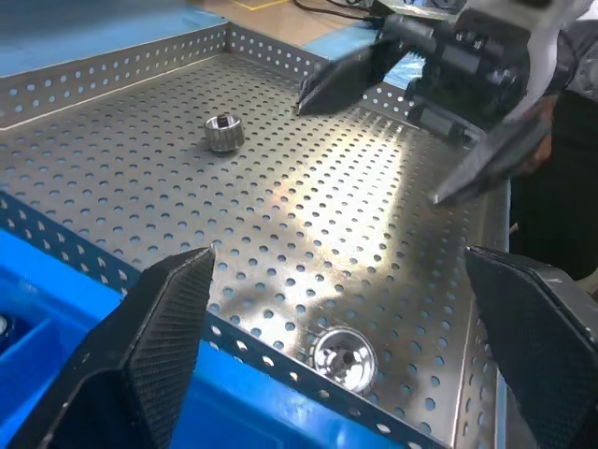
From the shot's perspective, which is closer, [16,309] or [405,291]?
[16,309]

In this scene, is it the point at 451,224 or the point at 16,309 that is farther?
the point at 451,224

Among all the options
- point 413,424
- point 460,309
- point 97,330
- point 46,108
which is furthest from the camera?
point 46,108

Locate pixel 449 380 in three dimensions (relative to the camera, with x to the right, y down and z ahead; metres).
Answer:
(0.090, 0.091, 0.216)

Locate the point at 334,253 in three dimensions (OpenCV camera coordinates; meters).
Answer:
(0.026, 0.019, 0.276)

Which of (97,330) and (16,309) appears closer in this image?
(97,330)

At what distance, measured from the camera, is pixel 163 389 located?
69 millimetres

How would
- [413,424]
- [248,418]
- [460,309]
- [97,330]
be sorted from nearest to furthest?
[97,330] < [248,418] < [413,424] < [460,309]

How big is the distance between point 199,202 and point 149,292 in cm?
22.1

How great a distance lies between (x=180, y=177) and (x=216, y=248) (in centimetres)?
8.5

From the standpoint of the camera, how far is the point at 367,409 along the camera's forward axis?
159 mm

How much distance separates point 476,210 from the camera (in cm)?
35.8

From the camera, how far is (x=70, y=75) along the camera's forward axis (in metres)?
0.338

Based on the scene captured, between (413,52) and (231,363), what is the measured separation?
18.0 centimetres

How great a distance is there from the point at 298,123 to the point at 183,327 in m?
0.365

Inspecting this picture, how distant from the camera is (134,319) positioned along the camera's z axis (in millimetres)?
65

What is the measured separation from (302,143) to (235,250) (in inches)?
6.78

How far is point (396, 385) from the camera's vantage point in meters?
0.207

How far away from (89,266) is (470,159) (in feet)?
0.681

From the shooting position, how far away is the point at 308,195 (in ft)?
1.054

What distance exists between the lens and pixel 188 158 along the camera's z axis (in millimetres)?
325

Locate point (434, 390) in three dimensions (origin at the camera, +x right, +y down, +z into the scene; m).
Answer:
(0.078, 0.094, 0.209)

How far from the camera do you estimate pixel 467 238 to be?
1.061 ft
